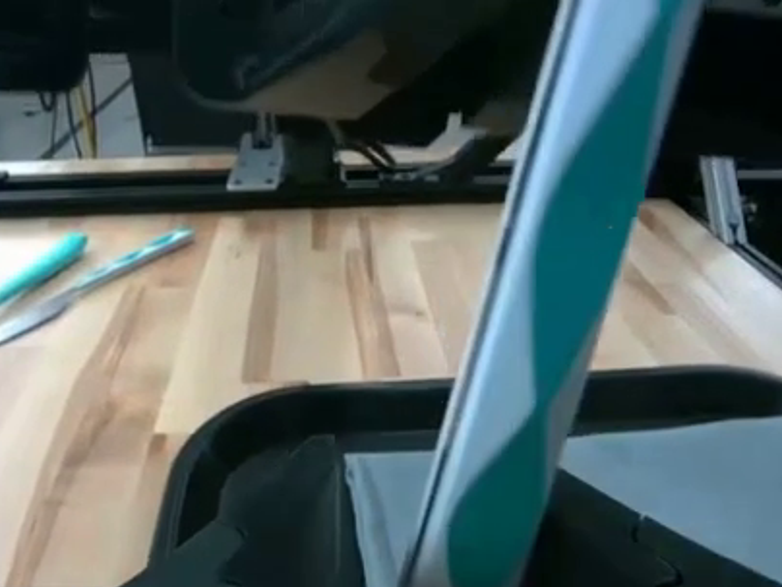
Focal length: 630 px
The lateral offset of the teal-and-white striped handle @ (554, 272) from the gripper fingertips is 0.9cm to the right.
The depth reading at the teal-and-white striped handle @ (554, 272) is 6.1cm.
